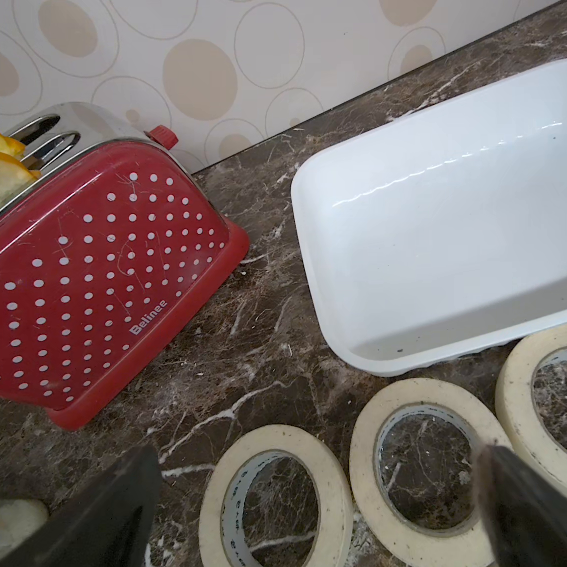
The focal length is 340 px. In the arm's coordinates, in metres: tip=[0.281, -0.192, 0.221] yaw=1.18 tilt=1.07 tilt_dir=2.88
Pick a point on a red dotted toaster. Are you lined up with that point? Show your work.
Red dotted toaster: pixel (50, 305)
Going straight down, the gripper lands at: (375, 490)
Gap right in the picture ≈ -0.248 m
Gap up in the picture ≈ 0.125 m
Picture right, in the arm's axes = (cos(yaw), sin(yaw)) = (cos(1.18), sin(1.18)) = (0.381, 0.925)
Picture up, in the arm's axes = (-sin(yaw), cos(yaw)) = (-0.925, 0.381)
Move = gap right × picture right + gap up × picture up = -0.248 × (0.381, 0.925) + 0.125 × (-0.925, 0.381) = (-0.210, -0.182) m
Goal = tip + move = (0.281, -0.192) + (-0.210, -0.182) = (0.071, -0.374) m
Distance to move = √((-0.210)² + (-0.182)²) = 0.278 m
Lined up (within 0.02 m)? 0.278 ≥ 0.02, so no
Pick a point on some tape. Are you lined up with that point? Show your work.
Tape: pixel (273, 442)
Going straight down, the gripper lands at: (375, 490)
Gap right in the picture ≈ -0.080 m
Gap up in the picture ≈ 0.034 m
Picture right, in the arm's axes = (cos(yaw), sin(yaw)) = (cos(1.18), sin(1.18)) = (0.381, 0.925)
Picture up, in the arm's axes = (-sin(yaw), cos(yaw)) = (-0.925, 0.381)
Move = gap right × picture right + gap up × picture up = -0.080 × (0.381, 0.925) + 0.034 × (-0.925, 0.381) = (-0.062, -0.061) m
Goal = tip + move = (0.281, -0.192) + (-0.062, -0.061) = (0.219, -0.253) m
Distance to move = √((-0.062)² + (-0.061)²) = 0.087 m
Lined up (within 0.02 m)? 0.087 ≥ 0.02, so no
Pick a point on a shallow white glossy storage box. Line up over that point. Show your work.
Shallow white glossy storage box: pixel (554, 195)
Going straight down, the gripper lands at: (375, 490)
Gap right in the picture ≈ 0.213 m
Gap up in the picture ≈ 0.249 m
Picture right, in the arm's axes = (cos(yaw), sin(yaw)) = (cos(1.18), sin(1.18)) = (0.381, 0.925)
Picture up, in the arm's axes = (-sin(yaw), cos(yaw)) = (-0.925, 0.381)
Move = gap right × picture right + gap up × picture up = 0.213 × (0.381, 0.925) + 0.249 × (-0.925, 0.381) = (-0.149, 0.292) m
Goal = tip + move = (0.281, -0.192) + (-0.149, 0.292) = (0.132, 0.100) m
Distance to move = √((-0.149)² + 0.292²) = 0.328 m
Lined up before moving (within 0.02 m)? 0.328 ≥ 0.02, so no
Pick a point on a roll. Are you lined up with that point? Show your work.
Roll: pixel (455, 549)
Going straight down, the gripper lands at: (375, 490)
Gap right in the picture ≈ 0.047 m
Gap up in the picture ≈ -0.031 m
Picture right, in the arm's axes = (cos(yaw), sin(yaw)) = (cos(1.18), sin(1.18)) = (0.381, 0.925)
Picture up, in the arm's axes = (-sin(yaw), cos(yaw)) = (-0.925, 0.381)
Move = gap right × picture right + gap up × picture up = 0.047 × (0.381, 0.925) + (-0.031) × (-0.925, 0.381) = (0.047, 0.032) m
Goal = tip + move = (0.281, -0.192) + (0.047, 0.032) = (0.328, -0.160) m
Distance to move = √(0.047² + 0.032²) = 0.057 m
Lined up (within 0.02 m)? 0.057 ≥ 0.02, so no
